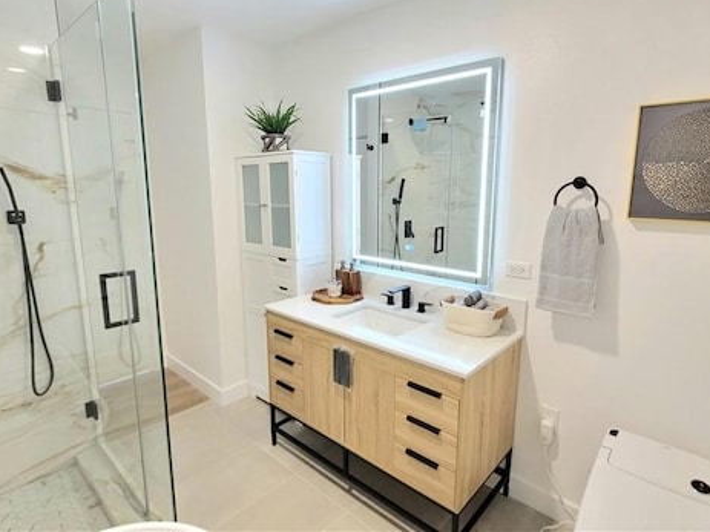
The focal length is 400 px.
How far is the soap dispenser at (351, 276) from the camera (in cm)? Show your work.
Opposite edges: (350, 262), (351, 295)
Physical span ~ 20.8 cm
Apparent span = sqrt((351 - 350)**2 + (295 - 262)**2) = 33 px
Distance from the camera = focal length * physical span / apparent span = 400 * 20.8 / 33 = 252.1 cm
